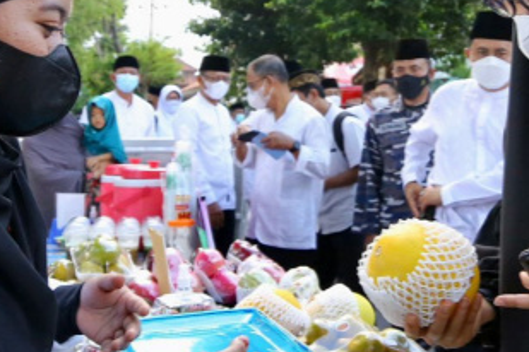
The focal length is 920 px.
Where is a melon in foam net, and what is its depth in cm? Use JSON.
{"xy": [418, 269], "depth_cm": 125.3}
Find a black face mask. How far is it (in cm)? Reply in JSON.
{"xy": [21, 88], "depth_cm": 94.4}
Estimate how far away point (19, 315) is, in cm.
90.5
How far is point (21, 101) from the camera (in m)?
0.952
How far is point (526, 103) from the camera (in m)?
1.283
